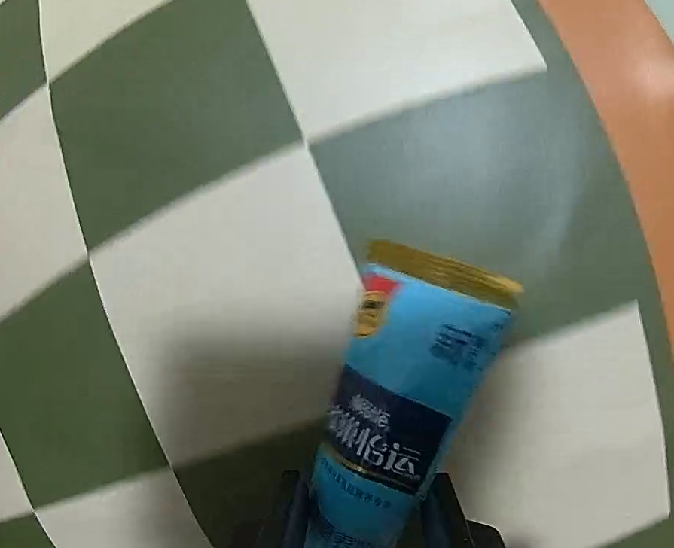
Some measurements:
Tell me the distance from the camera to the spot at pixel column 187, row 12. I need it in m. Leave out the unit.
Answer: 0.136
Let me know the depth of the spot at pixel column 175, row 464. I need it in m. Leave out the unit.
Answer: 0.139
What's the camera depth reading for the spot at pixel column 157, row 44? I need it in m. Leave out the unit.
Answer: 0.137
